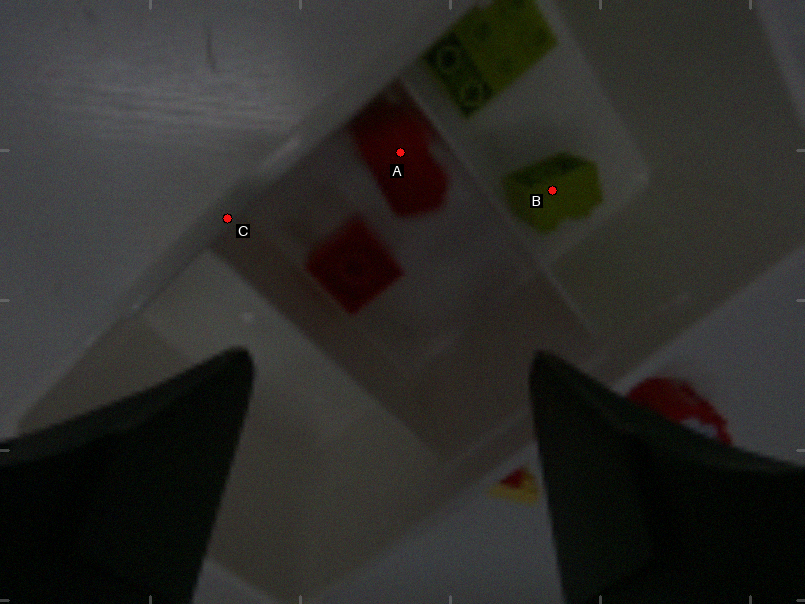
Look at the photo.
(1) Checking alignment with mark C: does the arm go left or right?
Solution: left
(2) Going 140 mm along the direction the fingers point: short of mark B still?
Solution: nope
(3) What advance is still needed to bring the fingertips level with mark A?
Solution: 87 mm
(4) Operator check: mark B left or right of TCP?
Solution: right
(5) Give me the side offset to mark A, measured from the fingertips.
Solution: 4 mm right
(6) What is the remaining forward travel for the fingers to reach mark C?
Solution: 26 mm
